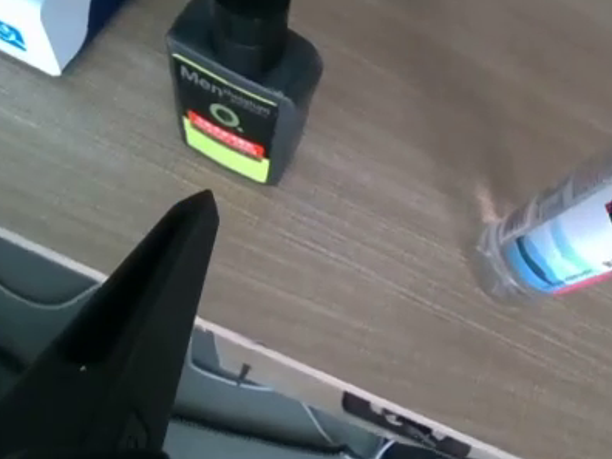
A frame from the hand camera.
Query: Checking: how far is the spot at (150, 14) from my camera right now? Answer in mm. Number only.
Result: 347
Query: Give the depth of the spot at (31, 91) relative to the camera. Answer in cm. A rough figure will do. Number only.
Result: 32
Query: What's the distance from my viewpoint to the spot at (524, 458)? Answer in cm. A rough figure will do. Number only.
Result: 30
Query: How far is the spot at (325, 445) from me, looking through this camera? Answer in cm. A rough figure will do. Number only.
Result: 98
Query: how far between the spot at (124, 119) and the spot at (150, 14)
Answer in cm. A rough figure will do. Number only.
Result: 8
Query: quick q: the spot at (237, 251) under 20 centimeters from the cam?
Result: no
